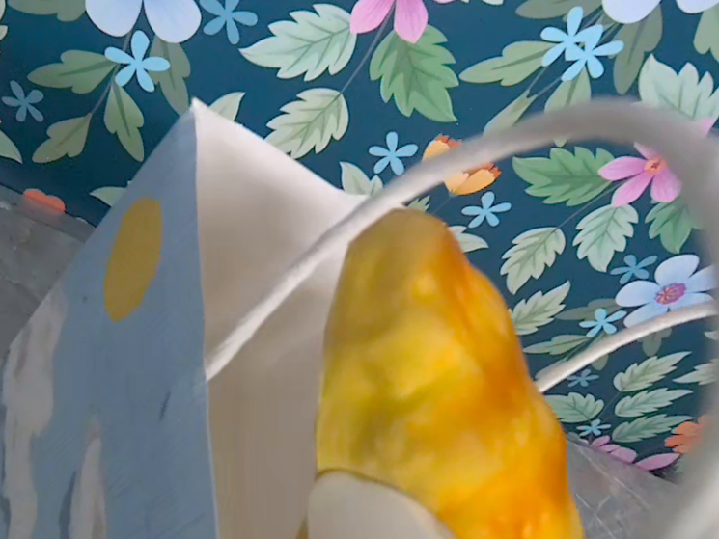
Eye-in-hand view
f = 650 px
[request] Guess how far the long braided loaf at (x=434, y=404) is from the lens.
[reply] about 11.4 cm
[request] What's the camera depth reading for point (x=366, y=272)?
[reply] about 12.4 cm
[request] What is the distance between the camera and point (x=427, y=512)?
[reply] about 11.2 cm
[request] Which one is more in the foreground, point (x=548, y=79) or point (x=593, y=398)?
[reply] point (x=548, y=79)
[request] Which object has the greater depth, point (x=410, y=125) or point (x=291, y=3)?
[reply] point (x=410, y=125)
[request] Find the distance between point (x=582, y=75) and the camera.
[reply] about 47.3 cm
